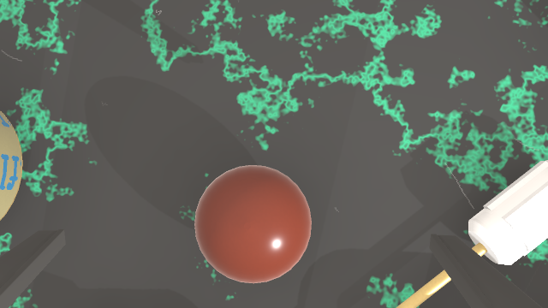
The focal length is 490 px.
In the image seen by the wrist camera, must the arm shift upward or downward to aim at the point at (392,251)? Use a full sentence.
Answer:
In image space, the end effector points at the point at (392,251) after moving down.
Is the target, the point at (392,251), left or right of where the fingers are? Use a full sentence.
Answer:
Aligning the TCP with the point at (392,251) requires a shift to the right.
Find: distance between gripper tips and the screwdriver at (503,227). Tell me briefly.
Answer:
Distance from the fingertips to the screwdriver at (503,227): 9.7cm.
